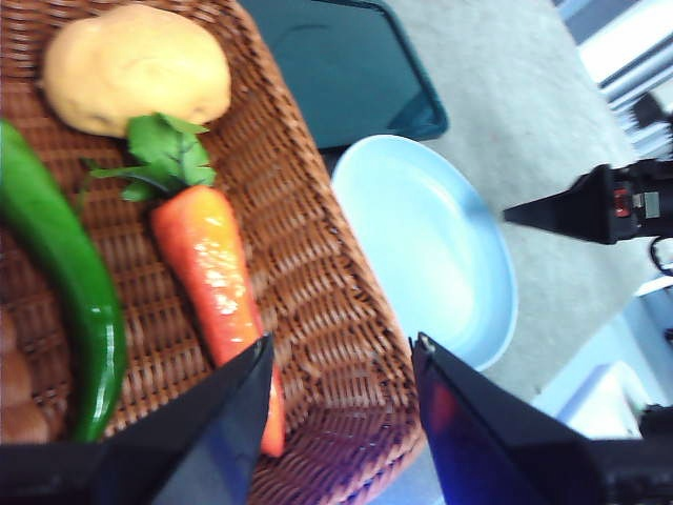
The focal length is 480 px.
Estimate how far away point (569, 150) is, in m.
0.686
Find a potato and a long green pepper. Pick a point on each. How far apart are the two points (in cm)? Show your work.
Potato: at (135, 64), depth ≈ 22.9 cm
Long green pepper: at (62, 274), depth ≈ 20.4 cm
Offset in the image plane ≈ 10.1 cm
Depth offset = 22.9 − 20.4 = 2.5 cm
Straight-line distance = √(offset in the image plane² + depth offset²) = √(10.1² + 2.5²) = 10.4 cm
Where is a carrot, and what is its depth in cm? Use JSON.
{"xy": [216, 290], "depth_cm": 23.7}
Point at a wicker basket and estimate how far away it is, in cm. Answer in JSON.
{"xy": [315, 305], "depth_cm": 27.7}
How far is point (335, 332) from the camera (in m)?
0.273
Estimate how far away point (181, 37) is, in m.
0.248
